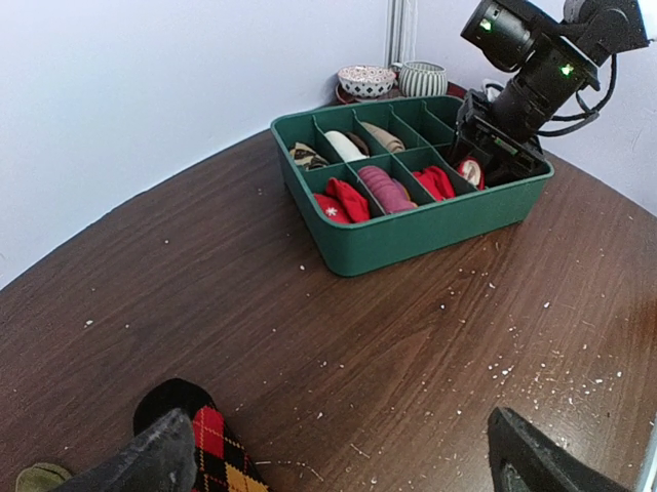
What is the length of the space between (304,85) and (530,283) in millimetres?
533

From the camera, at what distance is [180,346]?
0.985 ft

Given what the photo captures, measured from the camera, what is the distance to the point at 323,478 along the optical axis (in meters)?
0.226

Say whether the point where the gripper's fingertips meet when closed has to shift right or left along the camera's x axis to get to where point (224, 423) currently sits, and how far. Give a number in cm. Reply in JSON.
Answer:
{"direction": "left", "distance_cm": 9.0}

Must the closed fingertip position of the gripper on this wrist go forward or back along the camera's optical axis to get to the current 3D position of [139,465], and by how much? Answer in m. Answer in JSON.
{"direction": "back", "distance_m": 0.031}

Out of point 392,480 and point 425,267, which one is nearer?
point 392,480

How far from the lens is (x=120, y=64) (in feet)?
1.153

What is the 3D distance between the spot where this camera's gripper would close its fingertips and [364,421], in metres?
0.185

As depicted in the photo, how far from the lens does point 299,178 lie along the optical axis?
34.7 centimetres

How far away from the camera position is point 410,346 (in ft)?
0.997

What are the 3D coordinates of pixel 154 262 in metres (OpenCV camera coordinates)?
(-0.217, 0.009, 0.371)

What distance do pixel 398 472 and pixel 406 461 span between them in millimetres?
10

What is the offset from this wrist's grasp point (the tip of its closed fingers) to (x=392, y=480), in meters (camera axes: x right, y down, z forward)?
(0.041, 0.120, 0.131)

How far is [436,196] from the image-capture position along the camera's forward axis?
378 millimetres

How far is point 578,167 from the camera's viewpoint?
1.829ft

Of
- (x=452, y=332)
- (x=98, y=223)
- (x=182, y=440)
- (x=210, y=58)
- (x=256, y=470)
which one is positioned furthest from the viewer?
(x=210, y=58)

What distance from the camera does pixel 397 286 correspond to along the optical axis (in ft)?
1.148

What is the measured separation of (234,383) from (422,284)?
0.685ft

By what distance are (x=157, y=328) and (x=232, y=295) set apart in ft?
0.284

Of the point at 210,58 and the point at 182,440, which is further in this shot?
the point at 210,58

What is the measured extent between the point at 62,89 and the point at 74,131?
0.062 meters

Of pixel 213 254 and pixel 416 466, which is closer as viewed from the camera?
pixel 416 466

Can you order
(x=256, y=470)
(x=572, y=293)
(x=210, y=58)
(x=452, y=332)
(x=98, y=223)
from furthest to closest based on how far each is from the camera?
(x=210, y=58) → (x=98, y=223) → (x=572, y=293) → (x=452, y=332) → (x=256, y=470)

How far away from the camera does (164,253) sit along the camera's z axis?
0.381m

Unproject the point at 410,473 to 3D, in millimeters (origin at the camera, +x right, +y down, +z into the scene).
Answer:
(56, 169, 227)

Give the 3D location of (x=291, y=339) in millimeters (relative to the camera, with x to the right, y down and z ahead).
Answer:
(-43, 78, 309)

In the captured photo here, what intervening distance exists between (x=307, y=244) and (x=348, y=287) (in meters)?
0.075
